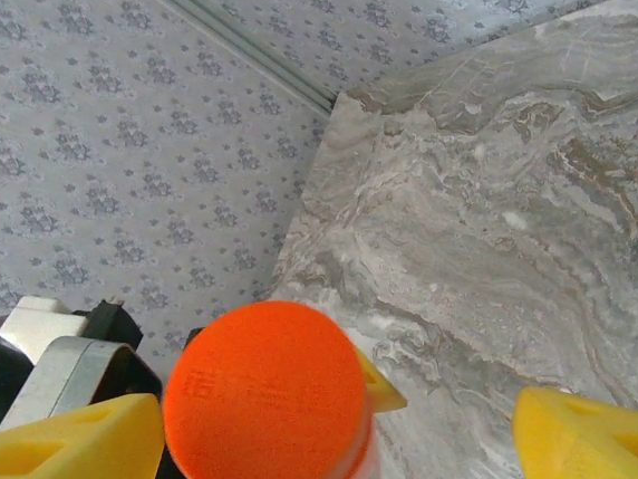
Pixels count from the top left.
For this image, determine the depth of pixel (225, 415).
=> 95 millimetres.
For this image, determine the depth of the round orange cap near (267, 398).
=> 97 millimetres.
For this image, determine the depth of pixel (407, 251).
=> 544 millimetres.
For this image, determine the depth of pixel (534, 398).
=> 83 millimetres.
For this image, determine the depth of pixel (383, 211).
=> 610 millimetres.
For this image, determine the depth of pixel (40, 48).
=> 630 millimetres.
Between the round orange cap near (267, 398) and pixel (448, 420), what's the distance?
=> 374 millimetres.
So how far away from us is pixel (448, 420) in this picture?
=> 415 millimetres.
